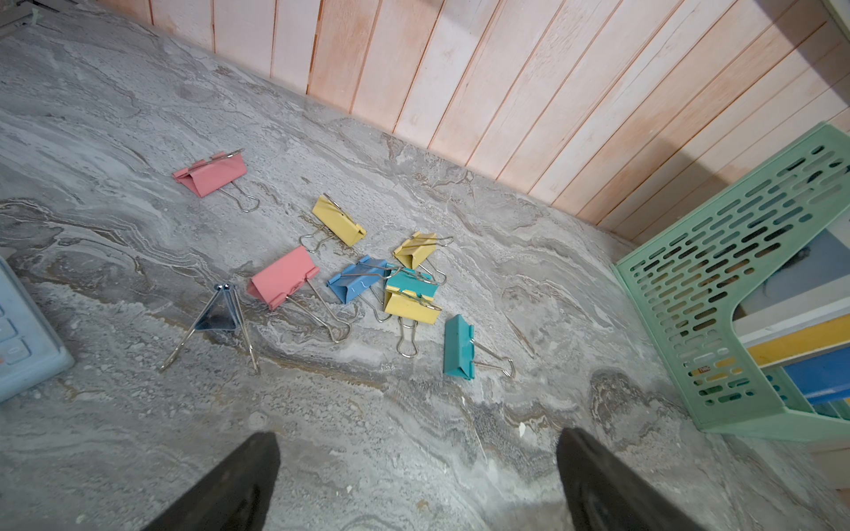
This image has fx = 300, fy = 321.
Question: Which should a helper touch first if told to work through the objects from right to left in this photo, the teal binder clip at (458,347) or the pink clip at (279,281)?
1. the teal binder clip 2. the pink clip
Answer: 1.

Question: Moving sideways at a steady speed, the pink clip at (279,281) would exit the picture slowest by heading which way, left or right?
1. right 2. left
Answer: 1.

